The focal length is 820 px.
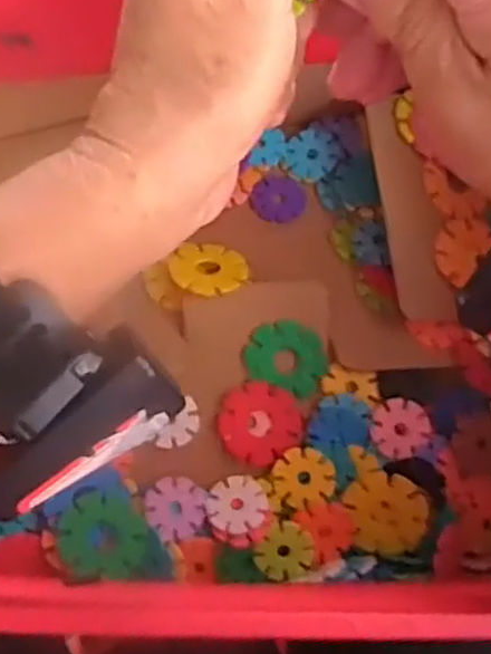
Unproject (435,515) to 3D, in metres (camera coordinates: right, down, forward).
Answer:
(0.096, 0.096, 0.440)

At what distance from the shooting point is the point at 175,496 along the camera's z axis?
1.399 feet

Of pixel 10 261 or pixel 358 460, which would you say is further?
pixel 358 460

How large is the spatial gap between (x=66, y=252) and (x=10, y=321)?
23 millimetres

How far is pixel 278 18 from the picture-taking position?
0.217m

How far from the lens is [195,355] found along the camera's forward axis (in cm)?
44.3

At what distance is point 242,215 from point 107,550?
0.673 ft

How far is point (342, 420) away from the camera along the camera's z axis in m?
0.448

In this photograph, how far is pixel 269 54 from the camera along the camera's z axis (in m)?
0.216

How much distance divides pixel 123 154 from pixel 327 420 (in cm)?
26.7

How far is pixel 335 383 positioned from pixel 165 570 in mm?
133

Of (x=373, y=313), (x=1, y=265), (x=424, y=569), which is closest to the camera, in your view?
(x=1, y=265)

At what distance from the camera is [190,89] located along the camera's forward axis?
8.20 inches

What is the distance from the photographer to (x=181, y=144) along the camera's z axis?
21.1cm

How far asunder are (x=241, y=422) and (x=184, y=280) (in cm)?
8.3

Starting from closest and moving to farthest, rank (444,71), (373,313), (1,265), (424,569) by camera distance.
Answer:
(1,265) < (444,71) < (424,569) < (373,313)

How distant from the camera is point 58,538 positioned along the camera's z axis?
1.332 feet

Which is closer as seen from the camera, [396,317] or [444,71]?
[444,71]

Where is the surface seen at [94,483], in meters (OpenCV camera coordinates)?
(-0.078, 0.080, 0.416)

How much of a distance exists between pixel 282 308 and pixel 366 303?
5.0 centimetres

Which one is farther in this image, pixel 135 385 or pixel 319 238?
pixel 319 238

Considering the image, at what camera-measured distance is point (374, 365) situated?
0.458 metres

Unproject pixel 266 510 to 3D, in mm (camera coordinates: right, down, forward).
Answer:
(9, 93, 423)
